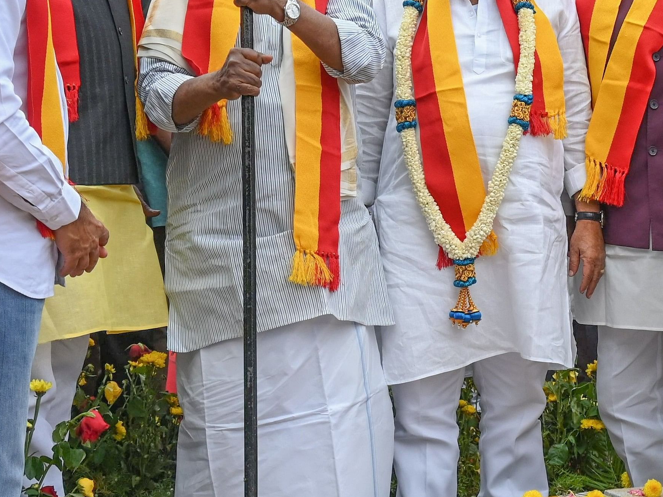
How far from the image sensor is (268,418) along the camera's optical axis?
350 cm

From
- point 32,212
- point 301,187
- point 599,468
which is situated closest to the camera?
point 32,212

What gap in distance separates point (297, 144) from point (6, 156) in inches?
44.4

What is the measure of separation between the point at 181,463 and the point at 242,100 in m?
1.08

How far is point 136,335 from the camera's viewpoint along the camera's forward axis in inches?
227

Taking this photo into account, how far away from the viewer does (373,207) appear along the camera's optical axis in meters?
3.89

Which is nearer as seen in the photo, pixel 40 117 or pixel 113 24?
pixel 40 117

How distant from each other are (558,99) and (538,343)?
74 centimetres

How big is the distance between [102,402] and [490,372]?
1438 mm

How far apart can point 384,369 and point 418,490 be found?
0.39 meters

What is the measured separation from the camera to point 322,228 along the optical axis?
3.46 meters

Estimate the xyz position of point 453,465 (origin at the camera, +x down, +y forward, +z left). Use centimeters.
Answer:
(65, 384, -37)

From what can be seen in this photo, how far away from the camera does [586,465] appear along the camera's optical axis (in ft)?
15.1

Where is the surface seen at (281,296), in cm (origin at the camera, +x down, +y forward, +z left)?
(13, 343, 14)

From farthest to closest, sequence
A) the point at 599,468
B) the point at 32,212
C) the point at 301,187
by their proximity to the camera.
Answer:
the point at 599,468, the point at 301,187, the point at 32,212

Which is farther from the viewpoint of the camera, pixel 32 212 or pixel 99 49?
pixel 99 49

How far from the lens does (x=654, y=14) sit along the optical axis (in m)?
3.86

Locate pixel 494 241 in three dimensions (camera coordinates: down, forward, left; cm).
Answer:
(-2, 371, -48)

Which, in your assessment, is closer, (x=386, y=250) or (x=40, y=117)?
(x=40, y=117)

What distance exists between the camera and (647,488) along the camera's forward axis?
356cm

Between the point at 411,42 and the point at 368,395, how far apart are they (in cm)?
105

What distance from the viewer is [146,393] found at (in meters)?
4.39

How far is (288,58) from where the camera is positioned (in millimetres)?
3491
